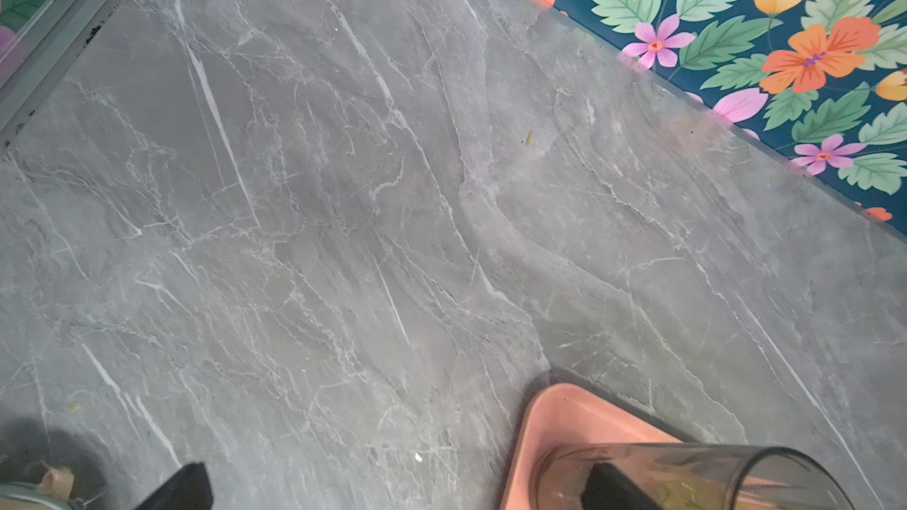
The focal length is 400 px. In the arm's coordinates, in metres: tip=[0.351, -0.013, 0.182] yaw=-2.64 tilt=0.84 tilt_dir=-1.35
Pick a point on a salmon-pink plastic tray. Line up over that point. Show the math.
Salmon-pink plastic tray: pixel (570, 414)
Where the gripper would land: (326, 433)
Error right in the picture ~ 0.174 m
Error up in the picture ~ 0.009 m
Picture right, in the arm's axes = (cos(yaw), sin(yaw)) = (cos(-2.64), sin(-2.64)) = (-0.877, -0.481)
Picture up, in the arm's axes = (-sin(yaw), cos(yaw)) = (0.481, -0.877)
Move = error right * picture right + error up * picture up = 0.174 * (-0.877, -0.481) + 0.009 * (0.481, -0.877) = (-0.148, -0.092) m
New position = tip + move = (0.351, -0.013) + (-0.148, -0.092) = (0.203, -0.105) m
Distance to move = sqrt((-0.148)**2 + (-0.092)**2) = 0.174 m
Lined up before moving (within 0.02 m)? 0.174 >= 0.02, so no
